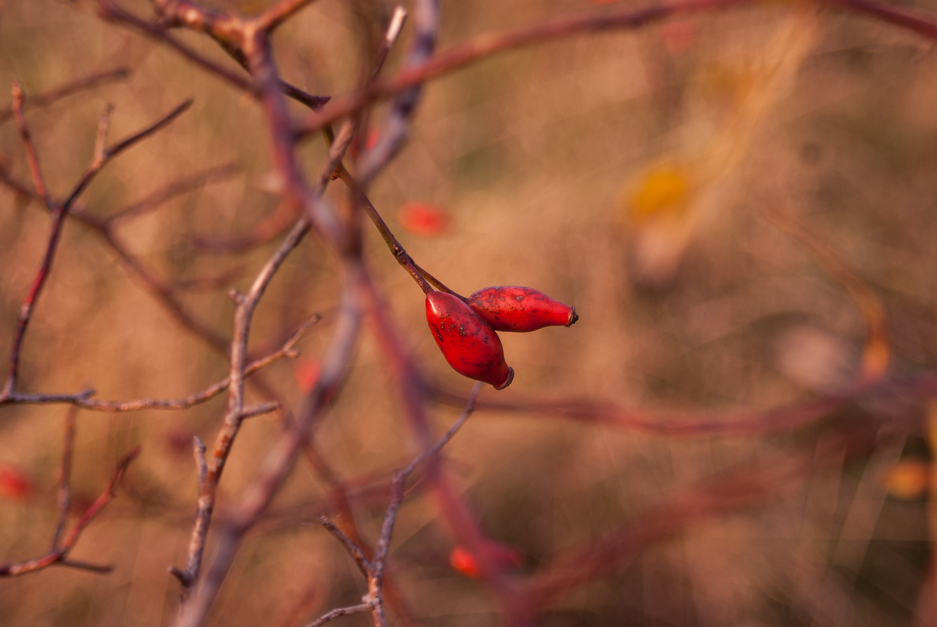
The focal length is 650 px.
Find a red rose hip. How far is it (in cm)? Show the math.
Pixel: (520, 308)
Edge pixels: (468, 302), (578, 317)
Span in pixels = sqrt((578 - 468)^2 + (317 - 302)^2) = 111 px
Actual span ≈ 2.0 cm
Distance = focal length * actual span / span in pixels = 650 * 2.0 / 111 = 11.7 cm
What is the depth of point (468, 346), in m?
0.114
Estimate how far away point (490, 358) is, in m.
0.114
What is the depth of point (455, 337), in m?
0.114
